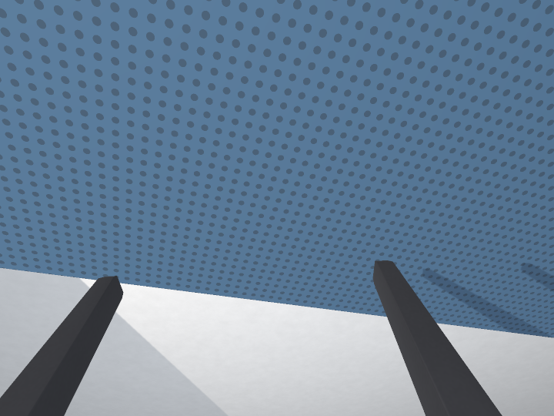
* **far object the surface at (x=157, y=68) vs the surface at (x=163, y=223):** the surface at (x=163, y=223)
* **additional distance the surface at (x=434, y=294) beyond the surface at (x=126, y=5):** 15.9 centimetres
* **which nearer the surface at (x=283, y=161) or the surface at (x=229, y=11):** the surface at (x=229, y=11)
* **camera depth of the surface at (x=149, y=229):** 24.3 centimetres
